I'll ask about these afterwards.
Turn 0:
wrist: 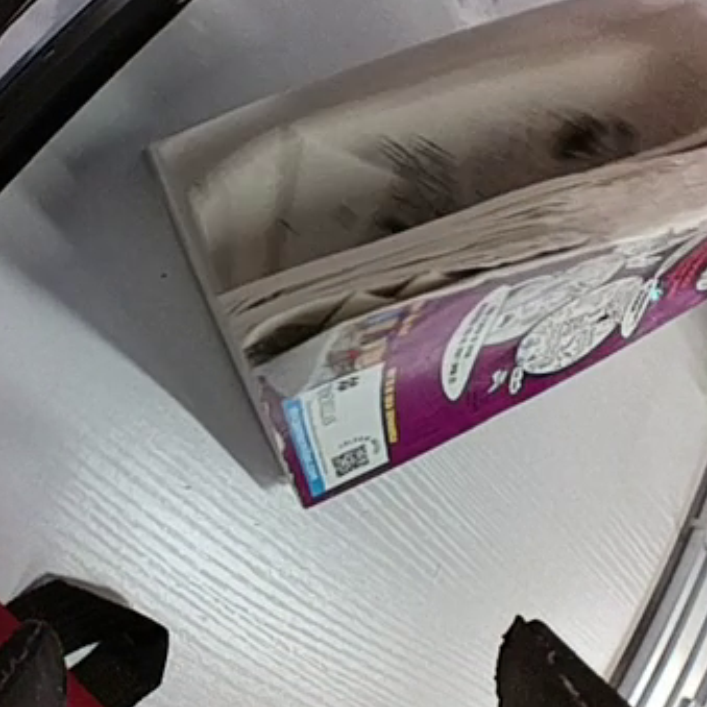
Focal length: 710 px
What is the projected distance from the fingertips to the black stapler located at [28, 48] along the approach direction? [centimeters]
~16 cm.

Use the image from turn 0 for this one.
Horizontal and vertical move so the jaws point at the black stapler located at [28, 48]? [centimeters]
Left by 8 cm, then up by 7 cm.

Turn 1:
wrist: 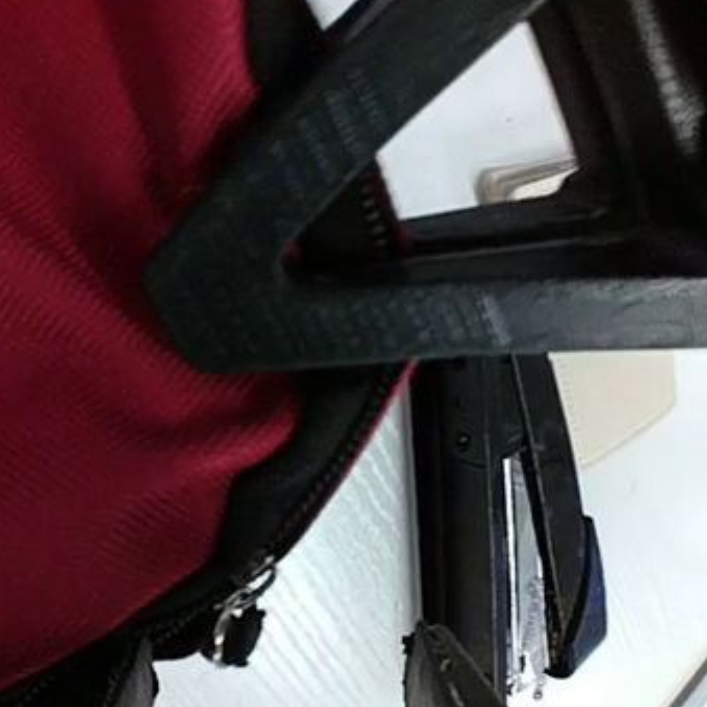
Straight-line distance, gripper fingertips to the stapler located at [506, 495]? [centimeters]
~14 cm.

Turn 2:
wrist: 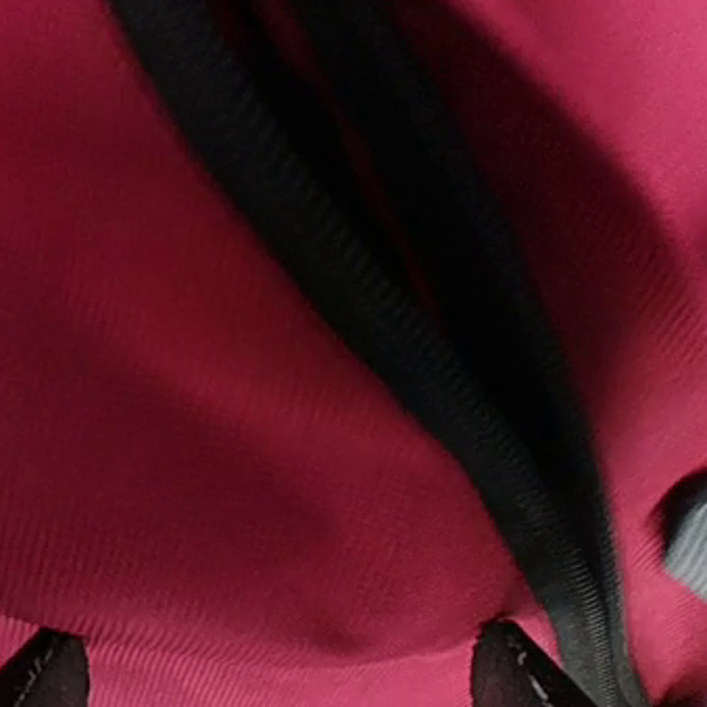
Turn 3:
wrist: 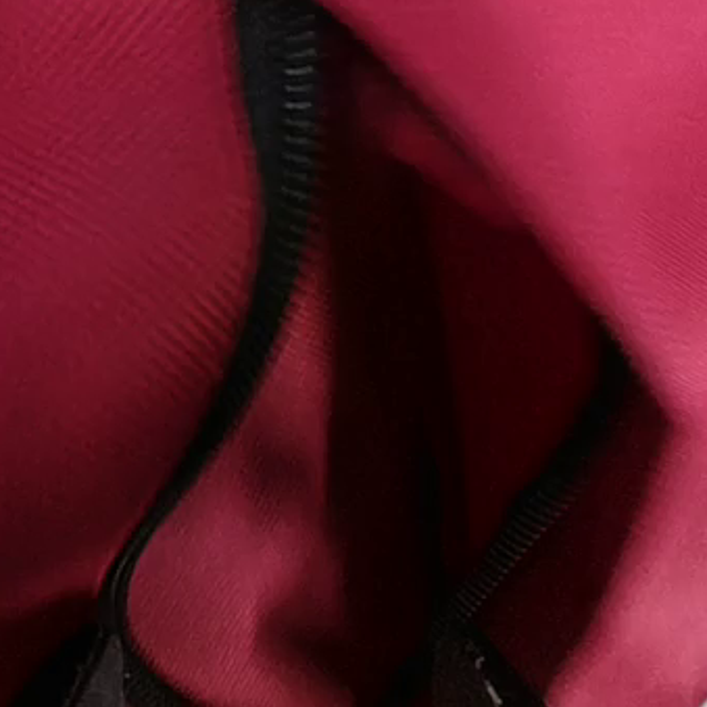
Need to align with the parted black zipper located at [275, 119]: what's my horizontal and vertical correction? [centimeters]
Left by 0 cm, then up by 7 cm.

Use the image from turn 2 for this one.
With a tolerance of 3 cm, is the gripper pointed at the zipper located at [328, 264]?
No.

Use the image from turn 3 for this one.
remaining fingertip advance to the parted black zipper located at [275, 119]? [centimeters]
~3 cm.

